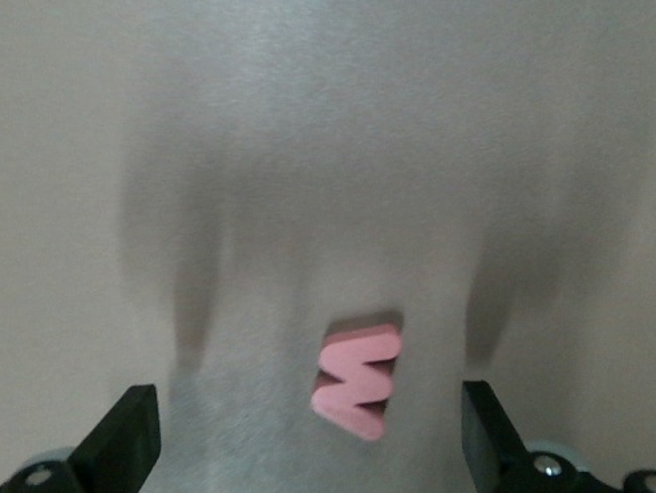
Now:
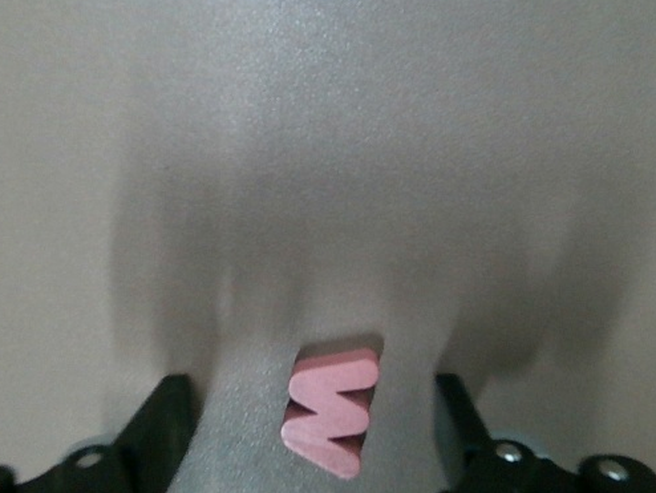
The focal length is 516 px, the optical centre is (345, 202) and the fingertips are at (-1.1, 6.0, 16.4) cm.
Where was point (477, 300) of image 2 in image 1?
[488, 281]
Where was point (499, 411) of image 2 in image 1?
[508, 380]
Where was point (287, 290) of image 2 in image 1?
[315, 272]
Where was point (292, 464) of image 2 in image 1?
[321, 429]
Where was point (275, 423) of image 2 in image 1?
[306, 391]
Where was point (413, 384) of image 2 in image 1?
[431, 356]
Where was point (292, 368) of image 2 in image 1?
[322, 342]
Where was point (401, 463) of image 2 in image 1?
[420, 427]
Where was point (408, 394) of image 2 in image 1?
[426, 364]
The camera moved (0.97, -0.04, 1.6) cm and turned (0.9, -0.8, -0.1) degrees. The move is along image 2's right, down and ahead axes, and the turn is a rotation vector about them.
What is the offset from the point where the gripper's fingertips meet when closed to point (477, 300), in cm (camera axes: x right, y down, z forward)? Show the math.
Match in image 1: (488, 281)
Lens distortion: small
Without the rotation = (488, 281) rotated by (-0.9, 0.8, 0.1) degrees = (496, 290)
Shift in x = 496 − 477 = 19 px
Pixels from centre = 496 − 345 = 151 px
Depth = (focal length × move right − pixels from centre × move ahead) ÷ shift = (516 × 0.97 − 151 × 1.6) ÷ 19 = (500.52 − 241.6) ÷ 19 = 258.92 ÷ 19 = 13.6 cm
Right of the camera = (x − centre x) × depth ÷ focal length = (477 − 345) × 13.6 ÷ 516 = 3.5 cm
Down from the camera = (y − centre y) × depth ÷ focal length = (300 − 202) × 13.6 ÷ 516 = 2.6 cm
From the fingertips = (right, down, depth) − fingertips = (3.5, 2.6, 13.6) − (-1.1, 6.0, 16.4) = (4.6, -3.4, -2.8) cm
If I closed now, would that point be between the fingertips? no
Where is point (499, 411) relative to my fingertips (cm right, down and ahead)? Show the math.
Match in image 1: (508, 380)
Lens distortion: small
Without the rotation = (508, 380) rotated by (-0.9, 0.8, 0.1) degrees = (517, 390)
Shift in y = 390 − 411 = -21 px
Pixels from centre = 390 − 202 = 188 px
Depth = (focal length × move down − pixels from centre × move ahead) ÷ shift = (516 × (-0.04) − 188 × 1.6) ÷ (-21) = (-20.64 − 300.8) ÷ (-21) = -321.44 ÷ (-21) = 15.3 cm
Right of the camera = (x − centre x) × depth ÷ focal length = (499 − 345) × 15.3 ÷ 516 = 4.6 cm
Down from the camera = (y − centre y) × depth ÷ focal length = (411 − 202) × 15.3 ÷ 516 = 6.2 cm
From the fingertips = (right, down, depth) − fingertips = (4.6, 6.2, 15.3) − (-1.1, 6.0, 16.4) = (5.7, 0.2, -1.1) cm
If I closed now, would that point be between the fingertips? no
